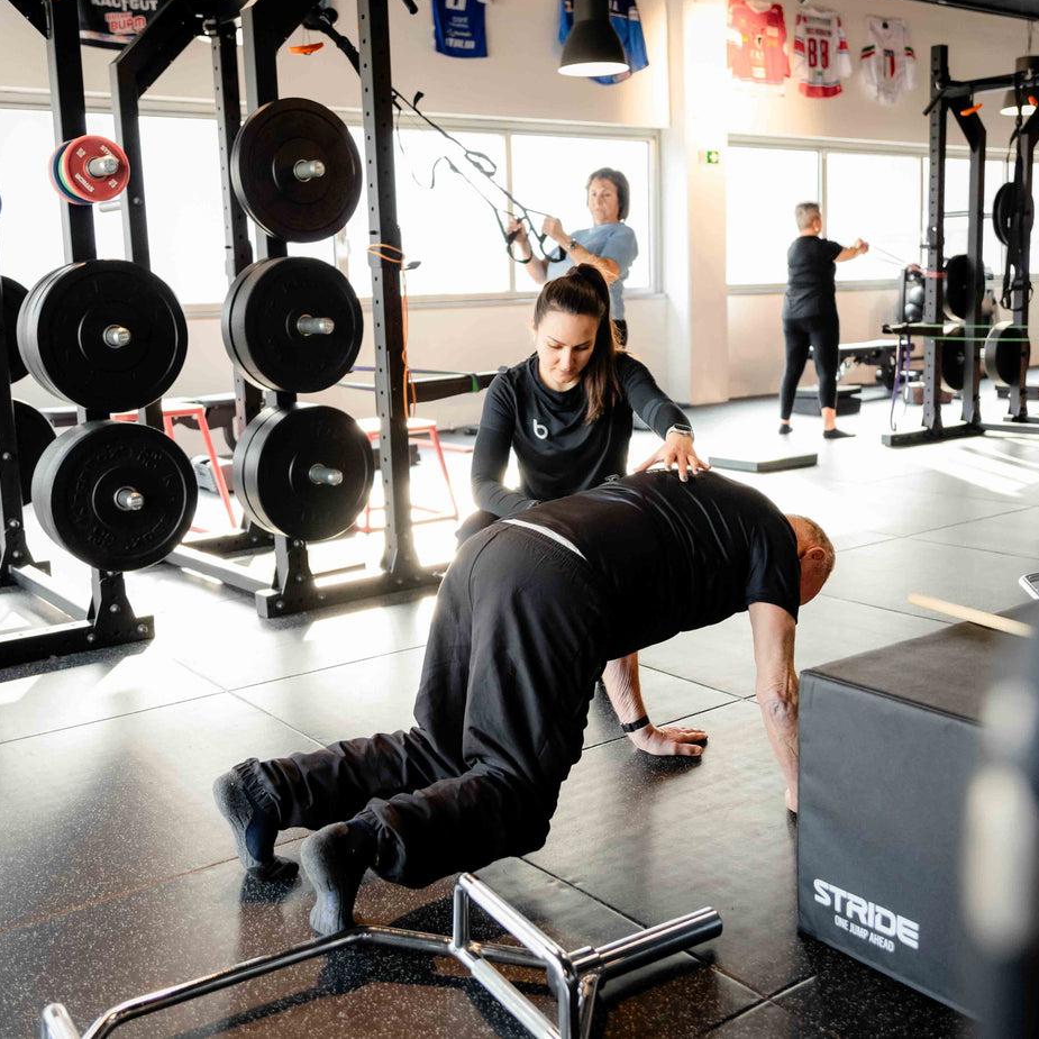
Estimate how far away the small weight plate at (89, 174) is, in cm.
359.4
